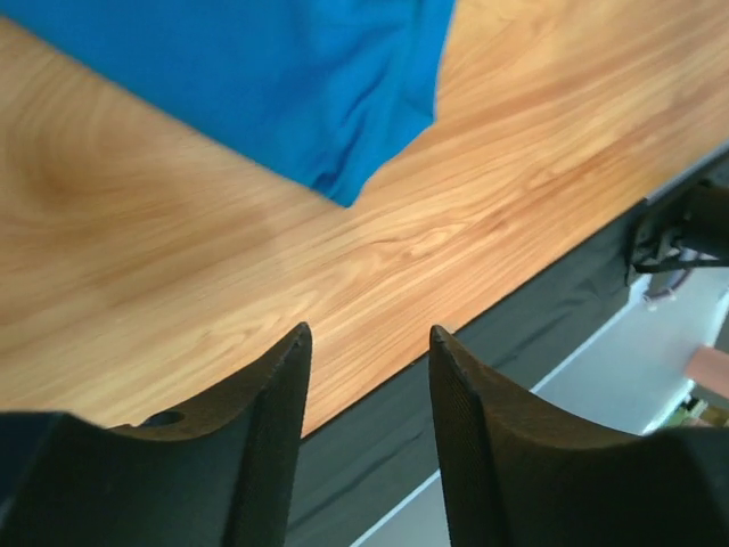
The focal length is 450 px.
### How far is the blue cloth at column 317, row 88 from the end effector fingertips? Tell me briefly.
The gap is 0.090 m.

